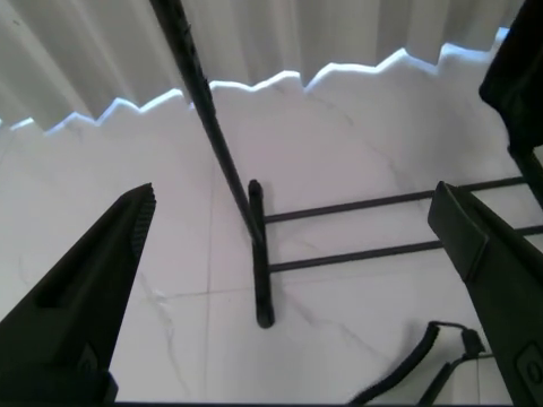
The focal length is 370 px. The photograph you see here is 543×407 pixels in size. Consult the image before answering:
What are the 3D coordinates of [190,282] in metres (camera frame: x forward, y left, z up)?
(0.891, 0.197, -0.192)

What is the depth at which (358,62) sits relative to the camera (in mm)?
1187

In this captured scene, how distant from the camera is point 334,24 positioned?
1095 millimetres

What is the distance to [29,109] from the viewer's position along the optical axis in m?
1.209

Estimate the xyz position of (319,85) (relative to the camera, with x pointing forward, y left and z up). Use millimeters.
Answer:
(1205, -155, 385)

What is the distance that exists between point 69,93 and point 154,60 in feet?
1.016

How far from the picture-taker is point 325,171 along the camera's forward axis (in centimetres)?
102.7

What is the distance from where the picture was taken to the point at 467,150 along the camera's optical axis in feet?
3.298

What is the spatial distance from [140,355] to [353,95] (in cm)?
93.8

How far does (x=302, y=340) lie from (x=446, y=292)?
0.331 meters

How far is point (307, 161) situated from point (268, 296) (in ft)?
1.367

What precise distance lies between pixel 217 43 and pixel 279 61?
20.7 cm

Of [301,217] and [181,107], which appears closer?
[301,217]

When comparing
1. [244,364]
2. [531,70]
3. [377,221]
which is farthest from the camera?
[377,221]

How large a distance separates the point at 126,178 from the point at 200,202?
10.49 inches

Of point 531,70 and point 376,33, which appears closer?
point 531,70

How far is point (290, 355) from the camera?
772 mm

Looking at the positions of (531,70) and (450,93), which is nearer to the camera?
(531,70)

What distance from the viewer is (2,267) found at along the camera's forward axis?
37.85 inches

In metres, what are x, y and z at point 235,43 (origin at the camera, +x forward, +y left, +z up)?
(1.119, 0.110, 0.487)

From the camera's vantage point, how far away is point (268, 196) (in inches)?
39.67

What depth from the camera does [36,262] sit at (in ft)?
3.145

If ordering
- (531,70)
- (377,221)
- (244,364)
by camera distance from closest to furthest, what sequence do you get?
1. (531,70)
2. (244,364)
3. (377,221)
